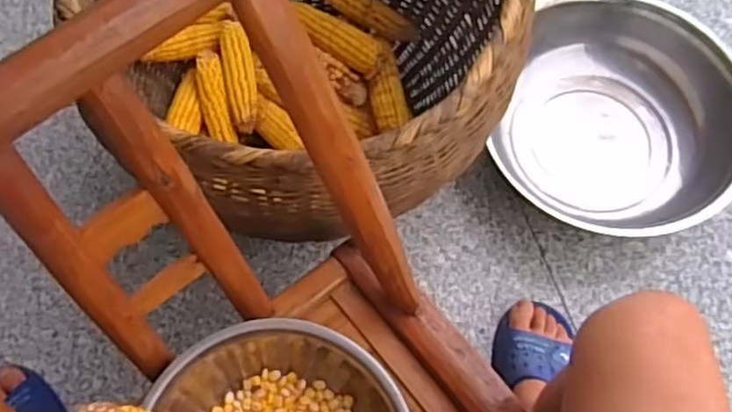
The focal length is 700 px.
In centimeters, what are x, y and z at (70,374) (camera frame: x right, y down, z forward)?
(-40.0, 22.8, 91.9)

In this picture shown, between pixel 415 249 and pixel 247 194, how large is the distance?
0.395m

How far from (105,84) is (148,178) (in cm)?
7.2

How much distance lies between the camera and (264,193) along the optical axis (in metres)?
0.682

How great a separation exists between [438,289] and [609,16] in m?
0.465

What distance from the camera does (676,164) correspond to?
106.7cm

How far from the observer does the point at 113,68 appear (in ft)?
1.303

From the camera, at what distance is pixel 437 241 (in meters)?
1.026

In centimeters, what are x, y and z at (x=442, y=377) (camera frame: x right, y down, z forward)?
(6.9, 15.5, 63.8)

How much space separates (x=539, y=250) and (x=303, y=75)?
644 mm

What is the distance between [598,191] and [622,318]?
0.588 metres

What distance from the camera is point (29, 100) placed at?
14.58 inches

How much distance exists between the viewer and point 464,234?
1033 millimetres

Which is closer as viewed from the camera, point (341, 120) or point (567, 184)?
point (341, 120)

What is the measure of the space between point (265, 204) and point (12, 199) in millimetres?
313

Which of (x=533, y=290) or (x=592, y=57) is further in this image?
(x=592, y=57)

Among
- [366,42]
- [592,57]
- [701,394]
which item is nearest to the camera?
[701,394]

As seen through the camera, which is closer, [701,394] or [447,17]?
[701,394]

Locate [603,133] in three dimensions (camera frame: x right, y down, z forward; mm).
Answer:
(362, -110, 1106)

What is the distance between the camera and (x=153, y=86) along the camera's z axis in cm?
99.5

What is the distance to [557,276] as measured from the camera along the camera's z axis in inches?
39.61

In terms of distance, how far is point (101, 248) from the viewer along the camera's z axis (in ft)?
1.515

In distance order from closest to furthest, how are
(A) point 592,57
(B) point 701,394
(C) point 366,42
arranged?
(B) point 701,394 → (C) point 366,42 → (A) point 592,57
